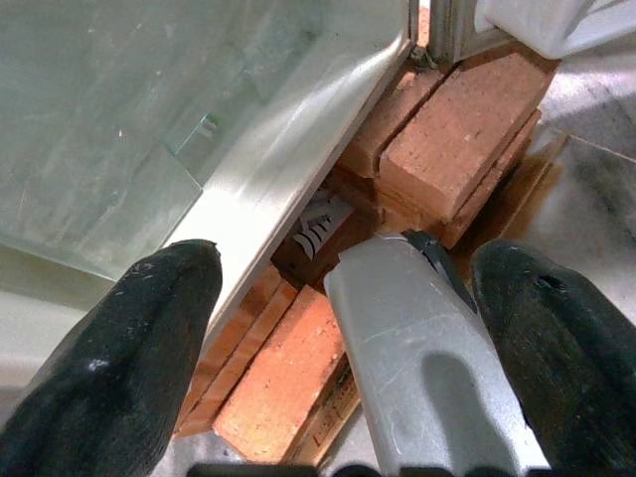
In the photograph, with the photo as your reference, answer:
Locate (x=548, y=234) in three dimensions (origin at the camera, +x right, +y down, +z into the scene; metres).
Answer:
(0.323, -0.002, 0.583)

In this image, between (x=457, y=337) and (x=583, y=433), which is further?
(x=457, y=337)

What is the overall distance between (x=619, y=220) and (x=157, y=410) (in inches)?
26.76

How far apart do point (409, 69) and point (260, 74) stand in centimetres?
17.3

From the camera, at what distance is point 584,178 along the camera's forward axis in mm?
607

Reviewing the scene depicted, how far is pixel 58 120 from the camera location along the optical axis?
0.817 ft

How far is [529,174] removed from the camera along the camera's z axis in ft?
1.826

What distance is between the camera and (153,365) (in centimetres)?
6.7

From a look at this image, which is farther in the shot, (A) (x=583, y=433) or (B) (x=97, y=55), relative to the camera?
(B) (x=97, y=55)

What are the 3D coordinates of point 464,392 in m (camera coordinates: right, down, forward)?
(0.051, 0.057, 0.146)

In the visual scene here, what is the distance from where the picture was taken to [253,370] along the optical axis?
19.57 inches

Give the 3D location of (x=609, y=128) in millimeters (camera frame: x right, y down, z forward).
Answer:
(447, -167, 633)

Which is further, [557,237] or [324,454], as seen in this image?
[557,237]

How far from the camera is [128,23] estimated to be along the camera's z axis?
0.260 m

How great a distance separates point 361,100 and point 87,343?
1.251ft

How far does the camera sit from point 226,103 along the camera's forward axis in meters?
0.375

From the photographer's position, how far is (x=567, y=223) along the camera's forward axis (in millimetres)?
585

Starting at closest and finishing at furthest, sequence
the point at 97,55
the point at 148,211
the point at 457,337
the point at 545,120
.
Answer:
the point at 457,337 → the point at 97,55 → the point at 148,211 → the point at 545,120

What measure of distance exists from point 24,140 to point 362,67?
0.997ft

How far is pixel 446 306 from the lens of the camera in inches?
6.94

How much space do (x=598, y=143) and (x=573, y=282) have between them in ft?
2.257

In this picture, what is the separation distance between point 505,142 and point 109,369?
0.484 m

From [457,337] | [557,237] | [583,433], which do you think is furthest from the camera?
[557,237]
